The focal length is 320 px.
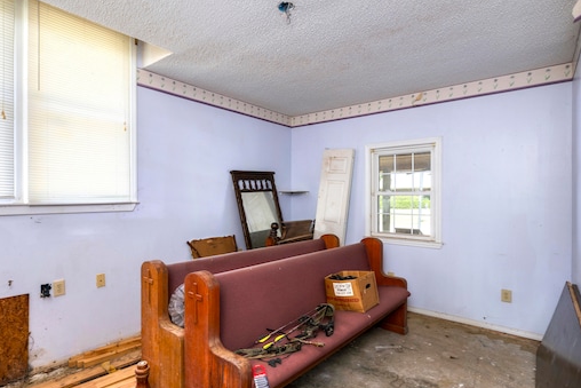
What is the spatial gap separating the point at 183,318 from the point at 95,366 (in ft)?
3.93

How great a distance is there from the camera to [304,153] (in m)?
4.71

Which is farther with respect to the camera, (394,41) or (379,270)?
(379,270)

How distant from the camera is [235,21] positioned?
221 cm

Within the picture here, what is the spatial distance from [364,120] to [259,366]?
132 inches

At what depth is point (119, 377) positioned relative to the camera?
2.13 meters

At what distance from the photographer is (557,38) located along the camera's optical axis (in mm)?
2563

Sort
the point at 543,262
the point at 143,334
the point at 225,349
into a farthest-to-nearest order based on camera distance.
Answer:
the point at 543,262
the point at 143,334
the point at 225,349

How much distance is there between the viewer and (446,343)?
2.89 m

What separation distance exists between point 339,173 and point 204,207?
1819 mm

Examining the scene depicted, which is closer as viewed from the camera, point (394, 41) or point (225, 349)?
point (225, 349)

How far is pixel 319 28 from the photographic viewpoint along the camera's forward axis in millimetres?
2321

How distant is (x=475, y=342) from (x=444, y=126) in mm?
2192

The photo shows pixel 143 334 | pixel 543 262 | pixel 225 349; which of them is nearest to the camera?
pixel 225 349

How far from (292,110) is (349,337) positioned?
318 centimetres

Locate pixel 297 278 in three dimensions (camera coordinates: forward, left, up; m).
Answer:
(2.29, -0.05, -0.62)

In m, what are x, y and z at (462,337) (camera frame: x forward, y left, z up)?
(3.06, -1.61, -1.36)

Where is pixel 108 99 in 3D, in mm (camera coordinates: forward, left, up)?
(2706, 1603, 827)

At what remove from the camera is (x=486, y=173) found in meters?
3.38

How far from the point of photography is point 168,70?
3001mm

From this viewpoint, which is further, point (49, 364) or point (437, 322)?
point (437, 322)

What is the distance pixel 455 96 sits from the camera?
3560 millimetres

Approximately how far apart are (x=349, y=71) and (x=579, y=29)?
163cm
